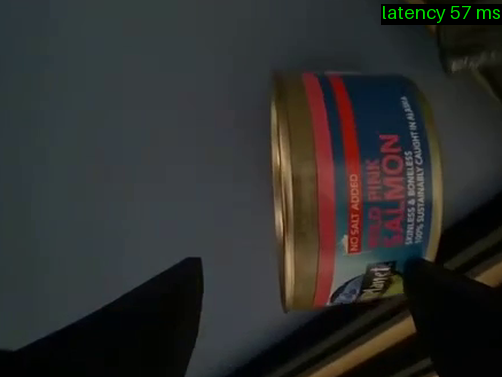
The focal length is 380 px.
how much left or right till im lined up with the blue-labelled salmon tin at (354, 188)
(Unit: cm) right: 1.3 cm
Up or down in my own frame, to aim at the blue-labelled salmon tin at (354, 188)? up
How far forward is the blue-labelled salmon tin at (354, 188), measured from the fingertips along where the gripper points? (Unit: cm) approximately 0.7 cm
